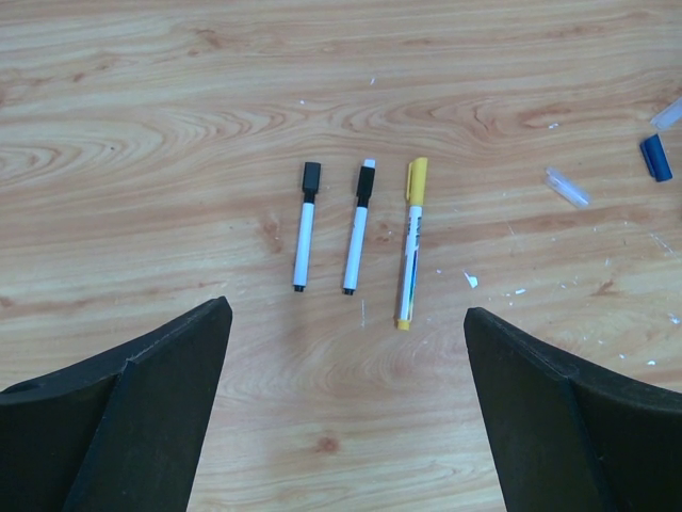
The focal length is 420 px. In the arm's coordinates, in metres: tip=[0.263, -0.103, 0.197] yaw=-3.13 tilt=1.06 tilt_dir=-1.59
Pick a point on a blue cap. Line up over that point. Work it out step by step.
Blue cap: at (652, 148)
Spot straight below the gripper: (333, 326)
Gap right in the image: about 0.274 m
Gap up in the image: about 0.160 m
Image right, in the arm's axes = (cos(yaw), sin(yaw)) = (cos(-3.13), sin(-3.13)) = (-1.000, -0.012)
Image up, in the arm's axes = (-sin(yaw), cos(yaw)) = (0.012, -1.000)
Move = gap right * image right + gap up * image up = 0.274 * (-1.000, -0.012) + 0.160 * (0.012, -1.000) = (-0.272, -0.163) m
Target = tip + move = (0.263, -0.103) + (-0.272, -0.163) = (-0.009, -0.266) m
Length of the move = sqrt((-0.272)^2 + (-0.163)^2) = 0.317 m
Lined up to begin with (within 0.02 m)? 0.317 >= 0.02, so no
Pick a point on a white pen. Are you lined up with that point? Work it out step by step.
White pen: at (366, 181)
Spot straight below the gripper: (333, 326)
Gap right in the image: about 0.022 m
Gap up in the image: about 0.116 m
Image right, in the arm's axes = (cos(yaw), sin(yaw)) = (cos(-3.13), sin(-3.13)) = (-1.000, -0.012)
Image up, in the arm's axes = (-sin(yaw), cos(yaw)) = (0.012, -1.000)
Move = gap right * image right + gap up * image up = 0.022 * (-1.000, -0.012) + 0.116 * (0.012, -1.000) = (-0.021, -0.116) m
Target = tip + move = (0.263, -0.103) + (-0.021, -0.116) = (0.242, -0.219) m
Length of the move = sqrt((-0.021)^2 + (-0.116)^2) = 0.118 m
Lined up (within 0.02 m)? 0.118 >= 0.02, so no
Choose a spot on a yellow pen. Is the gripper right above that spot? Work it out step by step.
Yellow pen: at (418, 170)
Spot straight below the gripper: (333, 326)
Gap right in the image: about 0.065 m
Gap up in the image: about 0.128 m
Image right, in the arm's axes = (cos(yaw), sin(yaw)) = (cos(-3.13), sin(-3.13)) = (-1.000, -0.012)
Image up, in the arm's axes = (-sin(yaw), cos(yaw)) = (0.012, -1.000)
Move = gap right * image right + gap up * image up = 0.065 * (-1.000, -0.012) + 0.128 * (0.012, -1.000) = (-0.063, -0.129) m
Target = tip + move = (0.263, -0.103) + (-0.063, -0.129) = (0.200, -0.232) m
Length of the move = sqrt((-0.063)^2 + (-0.129)^2) = 0.144 m
Lined up (within 0.02 m)? 0.144 >= 0.02, so no
